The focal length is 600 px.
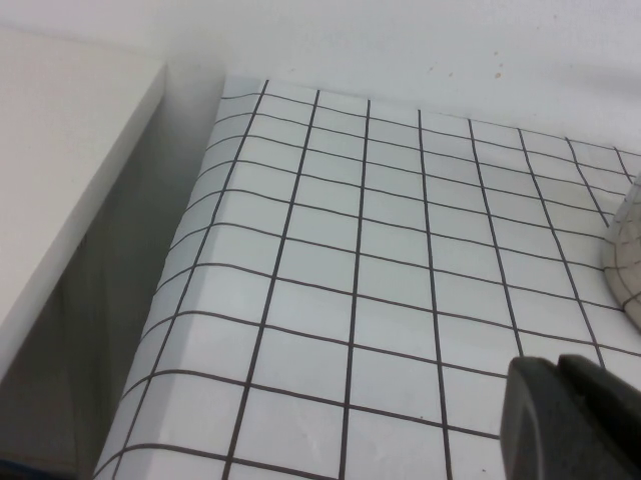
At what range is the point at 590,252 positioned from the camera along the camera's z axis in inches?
17.06

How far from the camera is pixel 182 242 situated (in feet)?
1.239

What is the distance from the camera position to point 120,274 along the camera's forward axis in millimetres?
707

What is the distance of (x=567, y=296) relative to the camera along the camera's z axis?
38.8cm

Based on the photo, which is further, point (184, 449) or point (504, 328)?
point (504, 328)

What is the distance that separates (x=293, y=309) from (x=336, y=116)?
0.807 feet

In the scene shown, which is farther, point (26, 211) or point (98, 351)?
point (98, 351)

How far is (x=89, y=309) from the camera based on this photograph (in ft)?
2.298

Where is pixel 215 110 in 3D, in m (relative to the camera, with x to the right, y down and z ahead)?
(-0.096, -0.132, 0.580)

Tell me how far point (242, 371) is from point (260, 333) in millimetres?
27

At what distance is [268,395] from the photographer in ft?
0.935

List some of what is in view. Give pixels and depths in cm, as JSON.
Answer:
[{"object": "pot", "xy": [626, 255], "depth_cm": 38.8}, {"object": "white ledge", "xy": [60, 180], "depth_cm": 39.0}]

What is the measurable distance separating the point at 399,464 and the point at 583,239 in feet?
0.844

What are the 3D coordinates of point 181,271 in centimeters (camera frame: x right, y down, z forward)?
(-7.8, 1.4, 35.1)

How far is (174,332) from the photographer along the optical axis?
30.8cm

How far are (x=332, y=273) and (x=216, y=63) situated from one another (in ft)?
0.928

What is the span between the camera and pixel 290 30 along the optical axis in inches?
20.94

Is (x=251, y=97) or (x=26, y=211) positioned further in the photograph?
(x=251, y=97)
